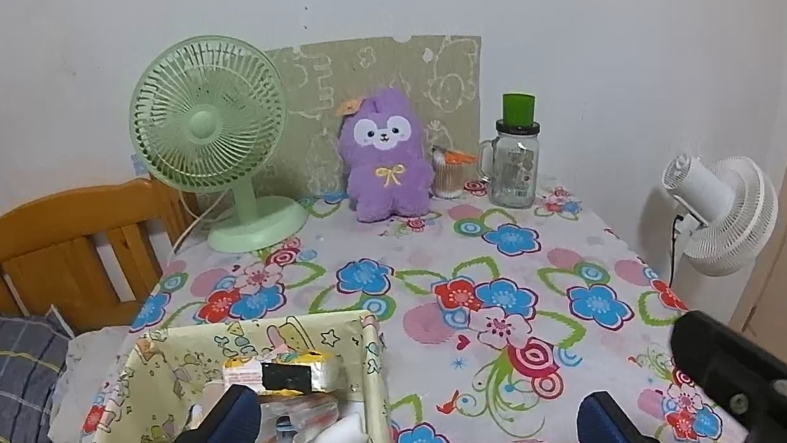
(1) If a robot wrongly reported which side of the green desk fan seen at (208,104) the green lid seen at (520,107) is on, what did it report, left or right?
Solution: Left.
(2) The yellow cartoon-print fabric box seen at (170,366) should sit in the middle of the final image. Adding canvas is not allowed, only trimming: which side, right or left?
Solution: Right.
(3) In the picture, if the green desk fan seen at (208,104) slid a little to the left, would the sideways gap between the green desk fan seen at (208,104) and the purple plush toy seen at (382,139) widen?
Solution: Yes.
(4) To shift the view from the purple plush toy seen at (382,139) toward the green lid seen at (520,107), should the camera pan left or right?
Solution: Right.
